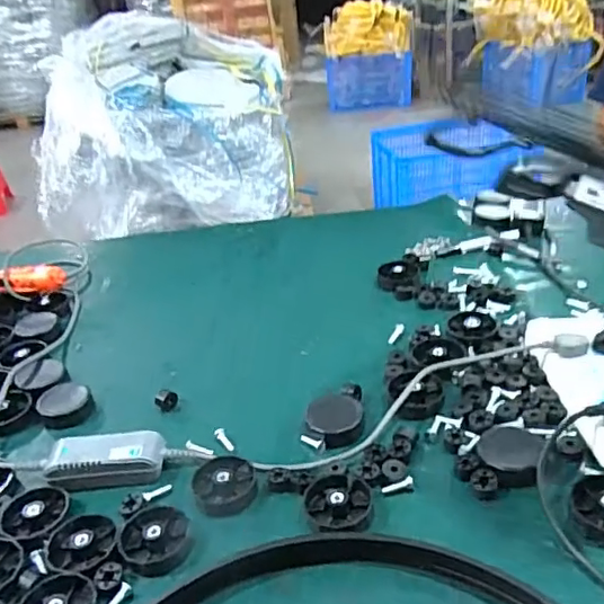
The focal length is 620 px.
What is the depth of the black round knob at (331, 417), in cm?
71.9
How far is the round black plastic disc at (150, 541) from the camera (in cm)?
60.5
